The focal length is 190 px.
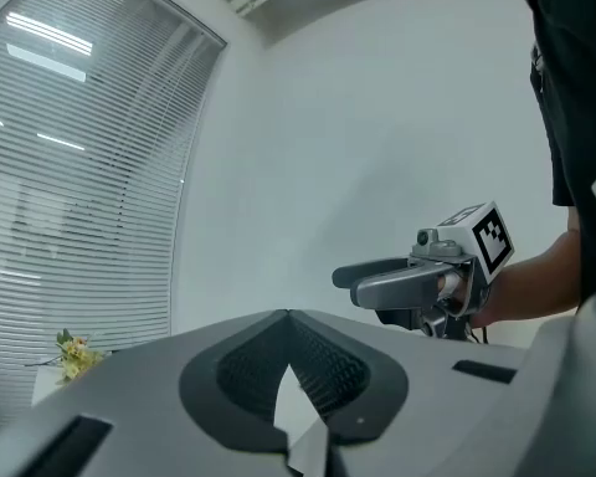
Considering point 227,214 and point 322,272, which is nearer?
point 322,272

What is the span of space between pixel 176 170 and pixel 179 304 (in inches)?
23.11

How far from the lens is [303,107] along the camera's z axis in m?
0.783

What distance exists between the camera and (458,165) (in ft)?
1.524

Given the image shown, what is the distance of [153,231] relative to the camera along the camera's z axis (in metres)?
0.637

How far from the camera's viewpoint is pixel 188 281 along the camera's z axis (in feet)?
2.502

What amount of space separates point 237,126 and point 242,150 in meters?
0.151

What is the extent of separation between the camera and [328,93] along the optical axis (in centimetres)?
71.8

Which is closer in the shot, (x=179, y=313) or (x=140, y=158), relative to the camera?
(x=140, y=158)

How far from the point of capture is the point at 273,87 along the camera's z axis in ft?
2.966

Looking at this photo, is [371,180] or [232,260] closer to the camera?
[371,180]

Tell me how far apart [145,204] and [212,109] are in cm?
59.2

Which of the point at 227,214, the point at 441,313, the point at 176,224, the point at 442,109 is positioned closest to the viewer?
the point at 441,313

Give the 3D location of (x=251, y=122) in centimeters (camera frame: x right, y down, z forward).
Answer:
(-27.7, -68.4, 96.3)

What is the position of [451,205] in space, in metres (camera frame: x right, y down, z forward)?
(0.475, -0.091, 0.480)

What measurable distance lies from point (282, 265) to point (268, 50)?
1524 mm

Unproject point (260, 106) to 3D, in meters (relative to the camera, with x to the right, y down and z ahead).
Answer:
(-0.226, -0.785, 0.942)

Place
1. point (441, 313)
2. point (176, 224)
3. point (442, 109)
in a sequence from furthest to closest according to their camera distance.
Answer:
1. point (176, 224)
2. point (442, 109)
3. point (441, 313)

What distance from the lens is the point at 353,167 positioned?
25.61 inches

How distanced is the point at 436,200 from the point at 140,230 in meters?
1.050

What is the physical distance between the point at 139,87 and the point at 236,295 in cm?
105.1

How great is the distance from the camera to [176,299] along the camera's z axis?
0.719m

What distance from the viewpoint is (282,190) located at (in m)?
0.803
